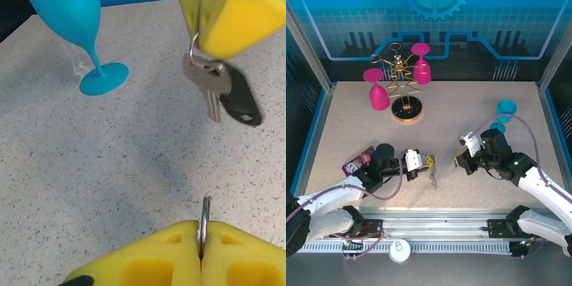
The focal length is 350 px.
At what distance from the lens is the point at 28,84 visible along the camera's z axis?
22.56 inches

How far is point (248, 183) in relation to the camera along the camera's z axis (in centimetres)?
30.7

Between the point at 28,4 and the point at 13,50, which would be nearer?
the point at 13,50

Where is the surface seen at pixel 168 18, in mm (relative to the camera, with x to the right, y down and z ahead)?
(44, -219, 591)

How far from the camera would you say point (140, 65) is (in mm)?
509

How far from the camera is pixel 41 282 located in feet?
1.035

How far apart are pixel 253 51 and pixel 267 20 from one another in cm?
34.4

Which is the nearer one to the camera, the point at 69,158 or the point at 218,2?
the point at 218,2

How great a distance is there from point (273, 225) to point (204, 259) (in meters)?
0.224

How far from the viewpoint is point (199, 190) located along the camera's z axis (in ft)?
1.054

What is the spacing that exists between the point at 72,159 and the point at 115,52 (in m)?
0.223

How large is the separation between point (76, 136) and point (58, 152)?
29 millimetres

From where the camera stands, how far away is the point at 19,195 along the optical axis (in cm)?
40.0

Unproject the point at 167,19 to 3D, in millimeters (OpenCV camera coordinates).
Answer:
(41, -214, 587)

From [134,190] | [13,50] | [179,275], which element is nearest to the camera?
[179,275]

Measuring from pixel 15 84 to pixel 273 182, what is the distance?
0.450 metres

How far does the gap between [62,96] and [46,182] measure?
161 mm

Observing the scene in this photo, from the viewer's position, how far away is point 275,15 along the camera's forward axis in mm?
122

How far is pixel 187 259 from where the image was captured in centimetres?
7.3

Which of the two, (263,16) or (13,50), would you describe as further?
(13,50)

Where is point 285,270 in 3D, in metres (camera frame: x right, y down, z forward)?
(0.028, 0.025, 0.066)

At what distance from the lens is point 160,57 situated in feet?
1.665

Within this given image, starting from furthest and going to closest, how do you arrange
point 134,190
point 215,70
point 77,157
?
point 77,157 → point 134,190 → point 215,70
